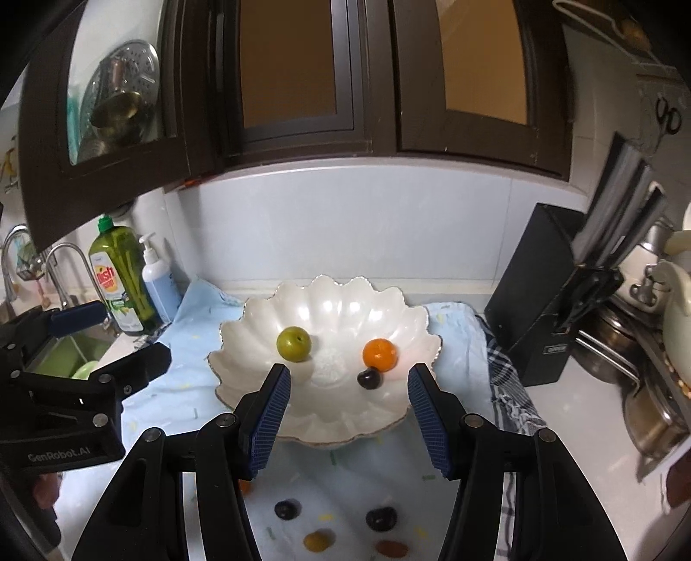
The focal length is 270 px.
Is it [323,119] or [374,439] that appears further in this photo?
[323,119]

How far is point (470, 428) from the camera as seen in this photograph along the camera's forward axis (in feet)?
0.231

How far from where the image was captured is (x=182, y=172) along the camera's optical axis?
1.058 feet

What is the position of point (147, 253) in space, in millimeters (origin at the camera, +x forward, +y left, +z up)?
(379, 369, 79)

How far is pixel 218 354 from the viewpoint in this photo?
301mm

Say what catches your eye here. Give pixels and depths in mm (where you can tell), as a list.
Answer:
- dark plum (369, 379): 308 mm
- black knife block (544, 297): 242 mm
- white scalloped bowl (328, 294): 426 mm
- sink (64, 350)
- green fruit (293, 342): 340 mm

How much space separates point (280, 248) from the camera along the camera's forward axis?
0.425m

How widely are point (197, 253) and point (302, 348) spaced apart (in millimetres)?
285

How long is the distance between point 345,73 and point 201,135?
0.931 ft

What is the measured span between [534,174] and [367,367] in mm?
437

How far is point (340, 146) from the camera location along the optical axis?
0.437m

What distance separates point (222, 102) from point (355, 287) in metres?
0.467

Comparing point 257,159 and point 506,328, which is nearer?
point 506,328

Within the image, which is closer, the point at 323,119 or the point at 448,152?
the point at 448,152

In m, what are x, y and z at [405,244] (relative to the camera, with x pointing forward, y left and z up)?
(0.407, -0.088, 0.082)

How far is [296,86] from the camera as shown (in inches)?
15.48

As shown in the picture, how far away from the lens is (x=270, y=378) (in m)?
0.106

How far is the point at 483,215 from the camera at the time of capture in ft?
1.196
